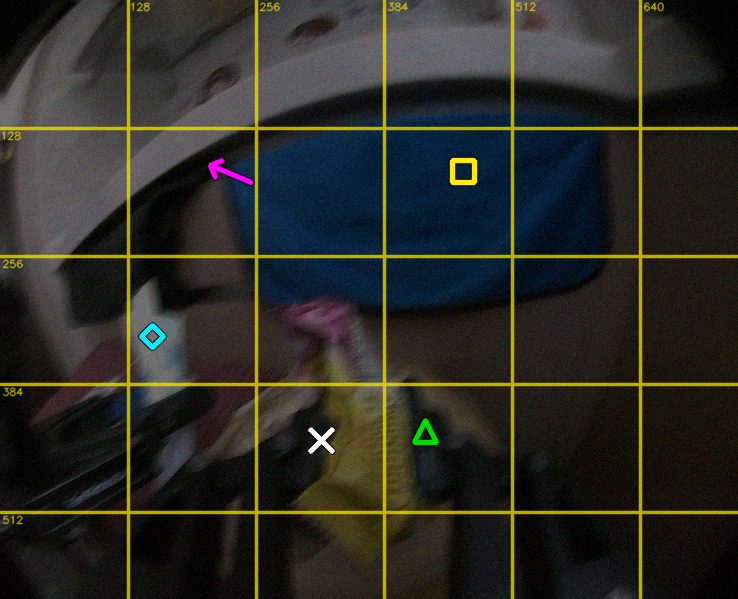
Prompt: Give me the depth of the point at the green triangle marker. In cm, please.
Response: It's 8.5 cm away.

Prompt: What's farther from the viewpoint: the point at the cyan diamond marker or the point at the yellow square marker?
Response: The more distant is the point at the yellow square marker.

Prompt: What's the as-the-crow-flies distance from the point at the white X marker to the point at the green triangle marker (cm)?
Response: My estimate is 3.4 cm.

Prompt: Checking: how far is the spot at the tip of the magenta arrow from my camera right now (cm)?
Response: It's 25.3 cm away.

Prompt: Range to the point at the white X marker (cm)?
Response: Its depth is about 8.3 cm.

